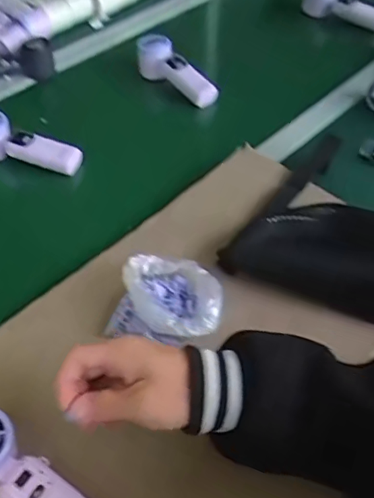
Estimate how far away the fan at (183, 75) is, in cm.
85.8
